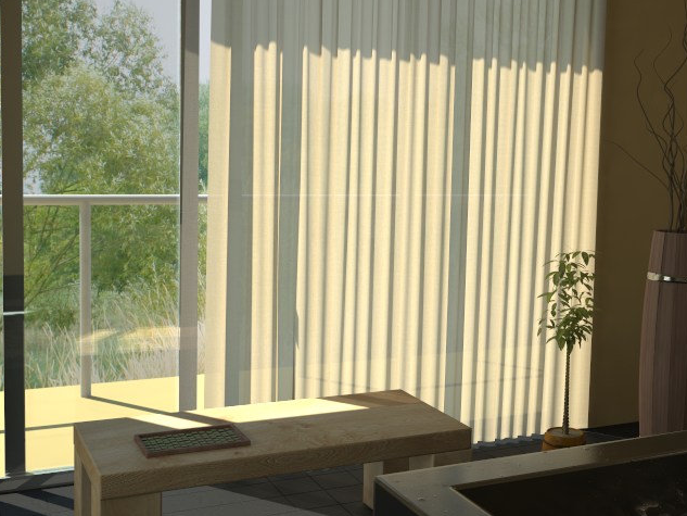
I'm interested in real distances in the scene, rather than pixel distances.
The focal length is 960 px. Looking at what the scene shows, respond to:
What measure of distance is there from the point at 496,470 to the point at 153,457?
1395 mm

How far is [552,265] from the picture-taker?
4128mm

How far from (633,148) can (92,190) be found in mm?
2350

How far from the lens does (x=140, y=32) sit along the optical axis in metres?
3.57

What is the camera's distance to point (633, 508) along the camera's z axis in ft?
5.41

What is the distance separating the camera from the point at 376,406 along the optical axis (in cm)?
324

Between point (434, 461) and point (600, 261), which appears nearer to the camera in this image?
point (434, 461)

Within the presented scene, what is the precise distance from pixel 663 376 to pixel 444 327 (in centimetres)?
90

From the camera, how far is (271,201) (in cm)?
364

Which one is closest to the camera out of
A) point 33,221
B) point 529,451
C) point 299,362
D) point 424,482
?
point 424,482

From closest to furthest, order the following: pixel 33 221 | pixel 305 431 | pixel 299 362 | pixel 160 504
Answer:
pixel 160 504 < pixel 305 431 < pixel 33 221 < pixel 299 362

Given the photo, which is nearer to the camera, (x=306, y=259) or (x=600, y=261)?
(x=306, y=259)

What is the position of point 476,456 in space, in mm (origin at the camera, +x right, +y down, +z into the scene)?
(552, 819, 3969)

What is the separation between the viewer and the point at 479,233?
398cm

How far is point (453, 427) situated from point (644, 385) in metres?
1.00

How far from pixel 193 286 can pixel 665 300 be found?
1789 millimetres

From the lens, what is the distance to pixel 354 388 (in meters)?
3.84

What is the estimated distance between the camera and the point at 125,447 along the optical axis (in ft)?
9.24

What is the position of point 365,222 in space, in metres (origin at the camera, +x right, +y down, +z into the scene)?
(0.09, -0.14, 3.77)

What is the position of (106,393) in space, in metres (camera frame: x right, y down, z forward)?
(-0.88, 0.50, 3.69)

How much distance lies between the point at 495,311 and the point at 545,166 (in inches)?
25.7

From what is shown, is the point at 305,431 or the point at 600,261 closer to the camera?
the point at 305,431

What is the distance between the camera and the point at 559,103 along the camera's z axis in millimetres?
4047
